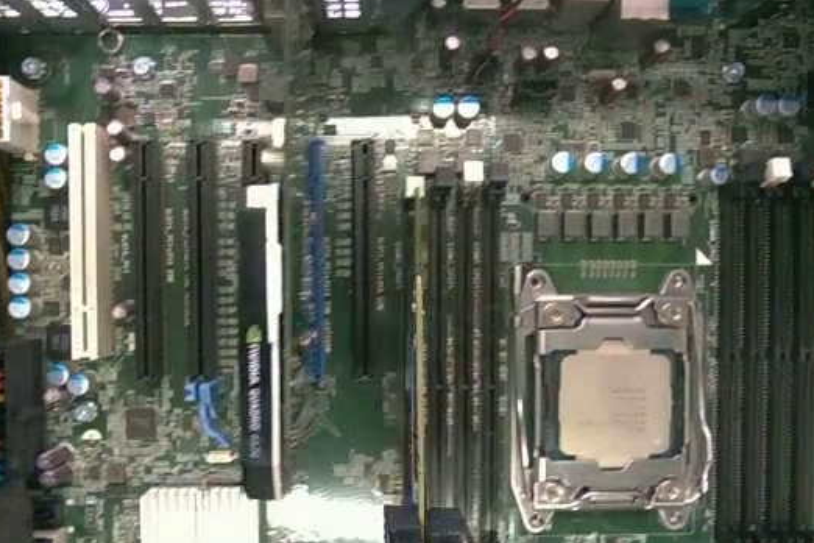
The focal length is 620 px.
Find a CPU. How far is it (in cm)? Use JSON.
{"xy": [610, 404], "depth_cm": 23.5}
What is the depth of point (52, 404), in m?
0.23
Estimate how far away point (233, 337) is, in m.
0.24
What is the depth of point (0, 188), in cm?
22.7
